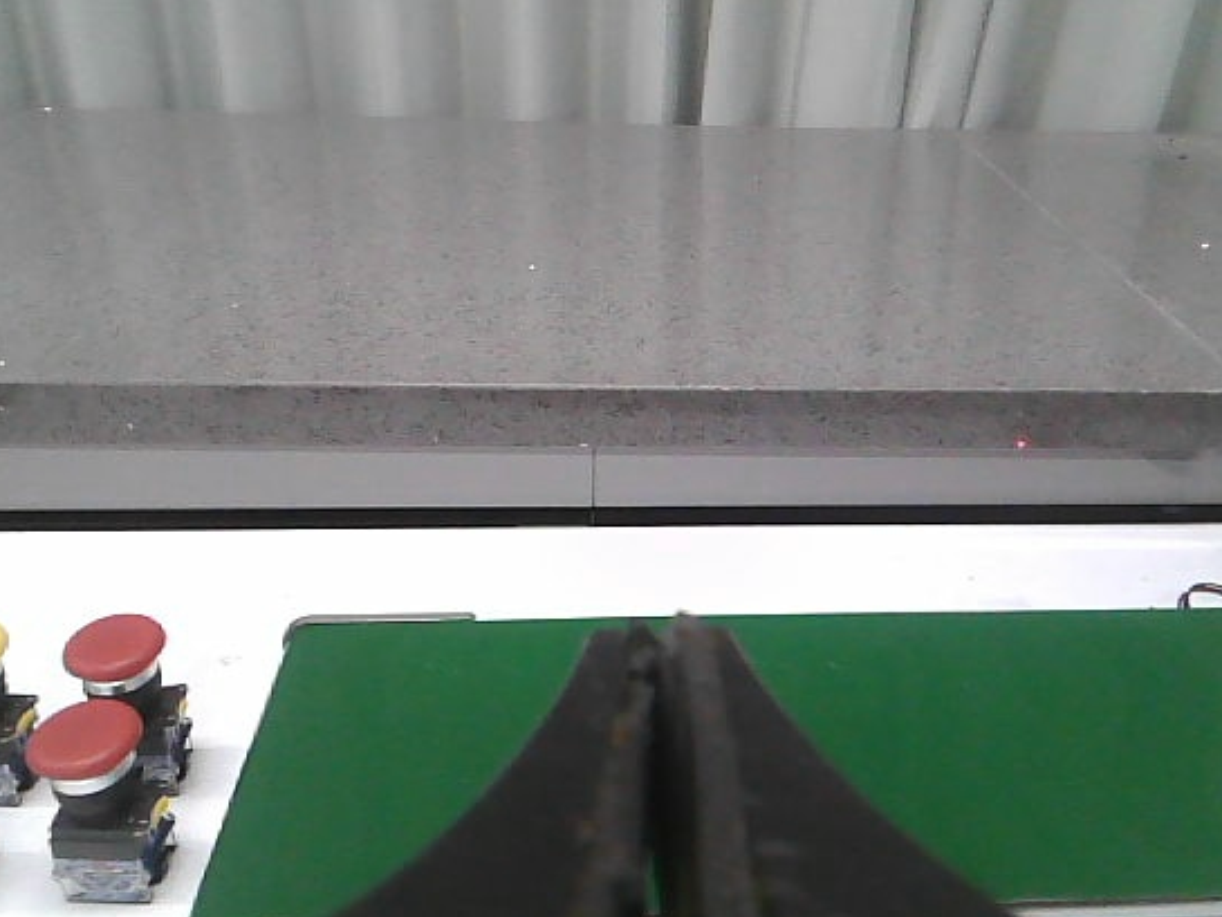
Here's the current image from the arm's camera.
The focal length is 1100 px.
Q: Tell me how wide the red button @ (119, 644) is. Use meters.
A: About 0.037 meters, judging by the image.
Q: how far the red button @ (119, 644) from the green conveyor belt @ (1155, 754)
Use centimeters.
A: About 40.6 centimeters.
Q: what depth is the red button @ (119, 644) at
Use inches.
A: About 17.6 inches from the camera.
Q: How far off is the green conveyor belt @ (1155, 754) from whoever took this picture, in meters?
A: The green conveyor belt @ (1155, 754) sits about 0.414 meters away.
